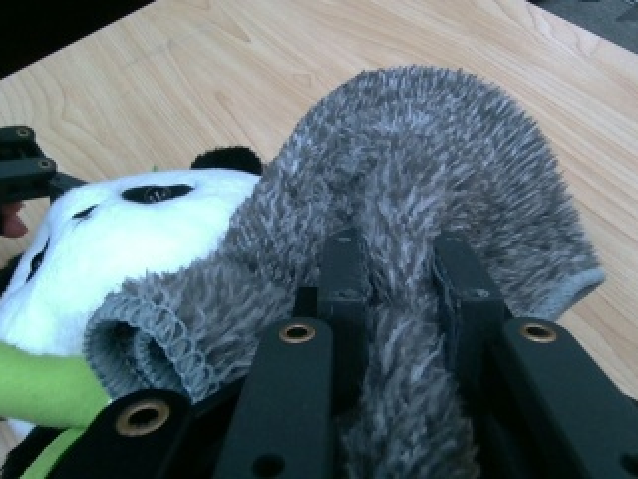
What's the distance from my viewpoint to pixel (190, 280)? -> 98 millimetres from the camera.
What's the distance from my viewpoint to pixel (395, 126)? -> 147 millimetres from the camera.
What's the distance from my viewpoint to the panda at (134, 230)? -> 155 millimetres from the camera.
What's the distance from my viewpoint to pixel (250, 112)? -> 332 millimetres from the camera.
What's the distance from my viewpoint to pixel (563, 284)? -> 121 millimetres from the camera.
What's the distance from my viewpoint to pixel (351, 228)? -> 109 millimetres from the camera.
